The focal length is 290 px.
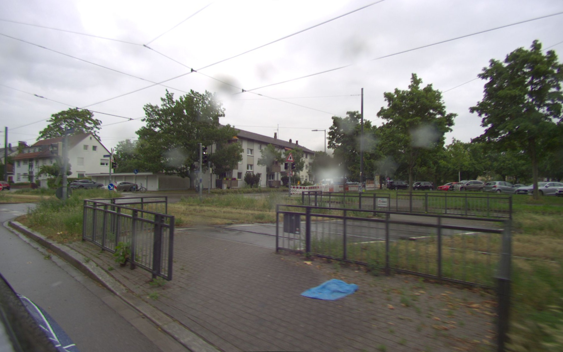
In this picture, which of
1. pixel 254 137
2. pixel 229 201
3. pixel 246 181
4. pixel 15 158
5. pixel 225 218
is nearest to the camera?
pixel 225 218

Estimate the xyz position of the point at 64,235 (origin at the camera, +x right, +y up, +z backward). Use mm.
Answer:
(-5088, -1406, -6988)

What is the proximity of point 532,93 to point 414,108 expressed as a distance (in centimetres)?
702

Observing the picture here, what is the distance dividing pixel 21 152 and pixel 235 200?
275 ft

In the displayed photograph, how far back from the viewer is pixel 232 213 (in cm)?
1313

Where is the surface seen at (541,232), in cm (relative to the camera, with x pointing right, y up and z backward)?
(731, -154, -810)

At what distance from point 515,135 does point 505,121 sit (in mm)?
3453

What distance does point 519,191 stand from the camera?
27.3m

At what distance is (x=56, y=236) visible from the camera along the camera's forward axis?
7.07 meters

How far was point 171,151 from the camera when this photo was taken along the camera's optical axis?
40043 mm

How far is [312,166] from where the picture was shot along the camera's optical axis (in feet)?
204

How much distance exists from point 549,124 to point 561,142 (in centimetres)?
383

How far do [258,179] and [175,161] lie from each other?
17944 millimetres

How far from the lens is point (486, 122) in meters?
19.0

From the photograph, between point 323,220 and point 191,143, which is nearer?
point 323,220

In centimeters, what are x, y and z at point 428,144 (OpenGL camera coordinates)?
(1158, 230, -2243)

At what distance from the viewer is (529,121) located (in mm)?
16831

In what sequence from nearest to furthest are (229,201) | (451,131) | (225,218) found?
(225,218) < (229,201) < (451,131)

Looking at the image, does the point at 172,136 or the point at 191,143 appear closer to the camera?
the point at 191,143

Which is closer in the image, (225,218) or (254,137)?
(225,218)

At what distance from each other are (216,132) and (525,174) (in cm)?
7480

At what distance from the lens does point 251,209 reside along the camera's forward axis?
14.9 meters

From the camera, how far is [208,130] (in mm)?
37424
